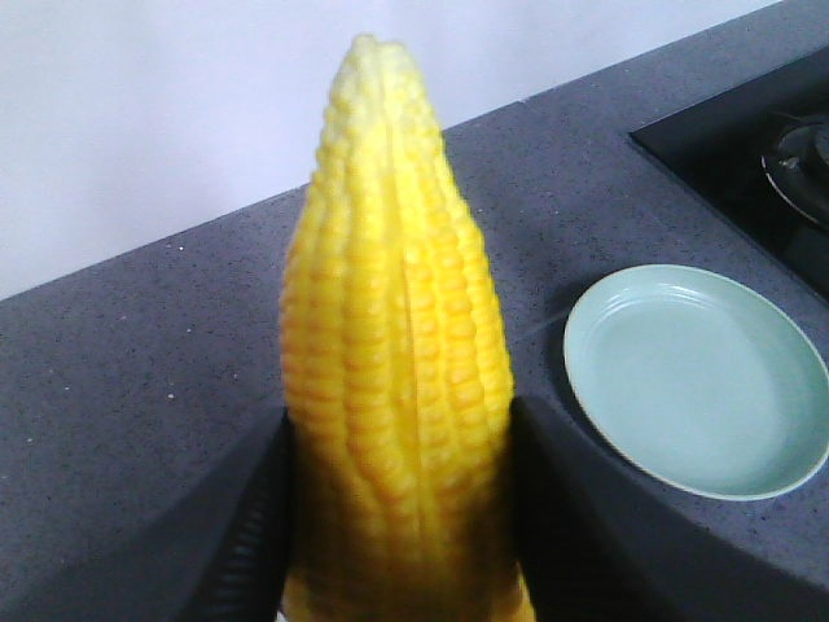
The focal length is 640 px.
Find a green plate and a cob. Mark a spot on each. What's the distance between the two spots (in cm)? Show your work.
Green plate: pixel (697, 379), depth ≈ 49.2 cm
Cob: pixel (398, 379), depth ≈ 9.7 cm
Offset in the image plane ≈ 23.3 cm
Depth offset = 49.2 − 9.7 = 39.5 cm
Distance = √(offset in the image plane² + depth offset²) = √(23.3² + 39.5²) = 45.9 cm
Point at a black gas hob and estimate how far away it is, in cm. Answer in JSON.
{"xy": [749, 148], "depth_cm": 66.3}
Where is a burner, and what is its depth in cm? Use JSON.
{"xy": [795, 167], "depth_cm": 62.6}
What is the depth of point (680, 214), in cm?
60.8
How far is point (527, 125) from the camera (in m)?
0.677
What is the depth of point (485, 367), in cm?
10.5
